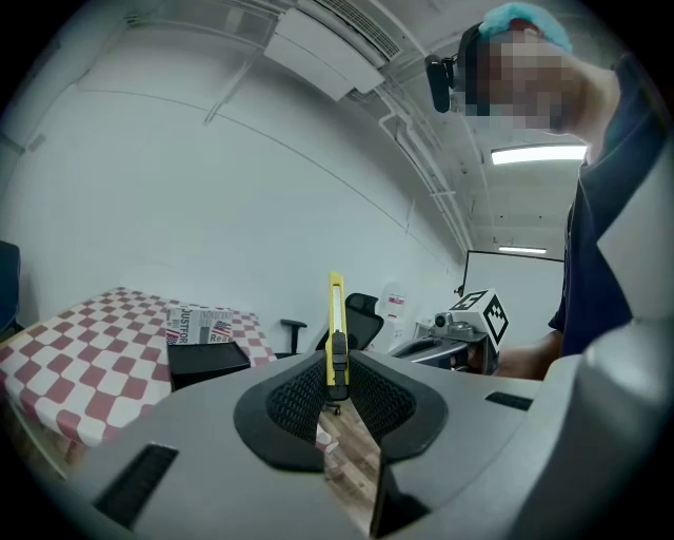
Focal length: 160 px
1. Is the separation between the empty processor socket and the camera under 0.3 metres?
The camera can't see the empty processor socket from here.
2. Is there a yellow utility knife in view?
yes
3. depth from camera for point [253, 273]
around 1.107 metres
4. Work out how far point [339, 348] is from the camera's viewpoint.
around 0.109 metres
5. Find a black open box and give the pixel.
[207, 360]
